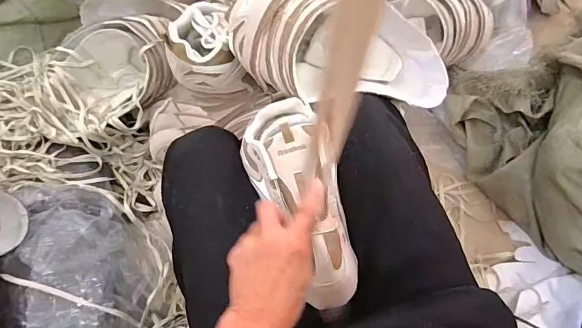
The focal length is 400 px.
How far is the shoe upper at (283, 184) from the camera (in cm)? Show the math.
Opposite edges: (265, 107), (345, 304)
True span ≈ 24.9 cm
Span in the image = √((345 - 265)² + (304 - 107)²) = 213 px
Distance from the camera = focal length · true span / span in the image = 400 · 24.9 / 213 = 46.8 cm
